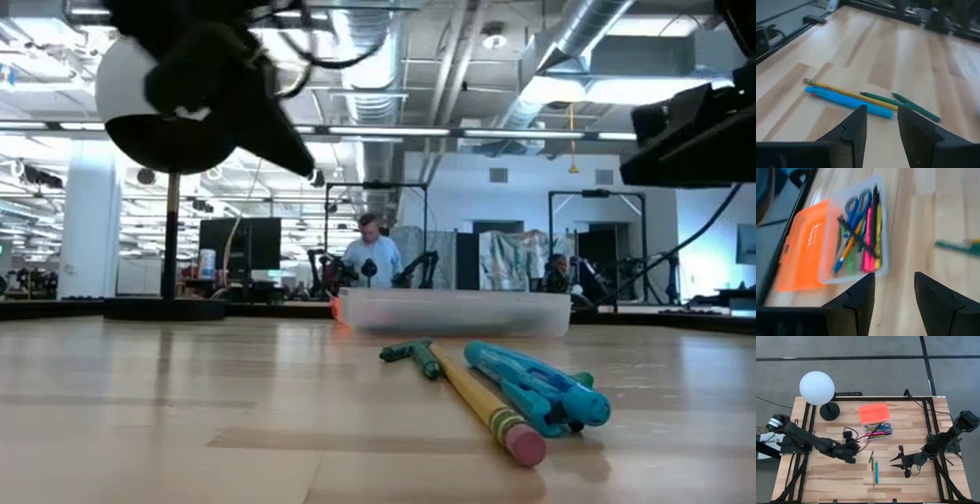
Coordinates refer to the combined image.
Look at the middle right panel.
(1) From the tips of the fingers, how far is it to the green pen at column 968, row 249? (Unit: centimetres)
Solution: Around 15 cm.
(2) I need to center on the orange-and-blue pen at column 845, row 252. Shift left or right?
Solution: Left.
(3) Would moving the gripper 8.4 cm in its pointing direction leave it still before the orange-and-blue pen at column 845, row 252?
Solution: Yes.
